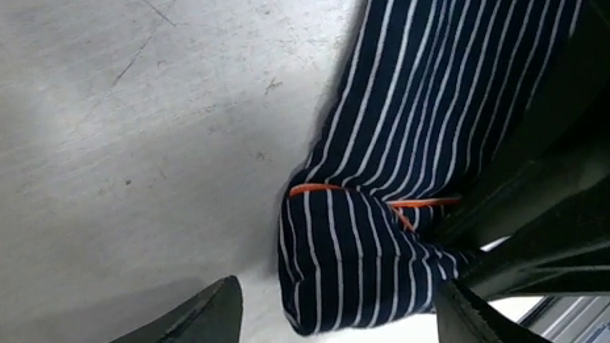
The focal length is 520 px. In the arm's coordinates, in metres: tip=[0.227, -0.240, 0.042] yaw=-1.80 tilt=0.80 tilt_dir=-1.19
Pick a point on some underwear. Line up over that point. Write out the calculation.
Underwear: at (452, 75)
Where the gripper would land: (328, 277)
Offset right in the image ≈ 0.061 m
Offset up in the image ≈ 0.050 m
Image right, in the arm's axes = (cos(yaw), sin(yaw)) = (cos(-1.80), sin(-1.80)) = (-0.227, -0.974)
Image up, in the arm's axes = (-sin(yaw), cos(yaw)) = (0.974, -0.227)
Move = offset right · image right + offset up · image up = 0.061 · (-0.227, -0.974) + 0.050 · (0.974, -0.227) = (0.035, -0.071) m
Goal = tip + move = (0.227, -0.240) + (0.035, -0.071) = (0.262, -0.311) m
Distance to move = √(0.035² + (-0.071)²) = 0.079 m
Lined up to begin with (within 0.02 m)? 0.079 ≥ 0.02, so no
